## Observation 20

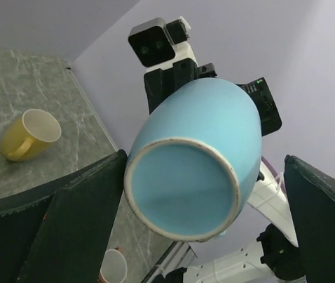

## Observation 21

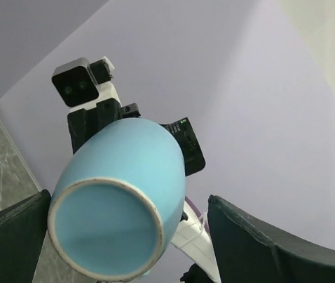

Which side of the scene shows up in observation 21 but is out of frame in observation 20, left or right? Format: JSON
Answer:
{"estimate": "right"}
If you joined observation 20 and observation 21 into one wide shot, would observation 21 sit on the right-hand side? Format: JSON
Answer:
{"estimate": "yes"}
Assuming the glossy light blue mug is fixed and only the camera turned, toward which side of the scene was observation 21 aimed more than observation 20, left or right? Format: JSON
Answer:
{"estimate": "right"}
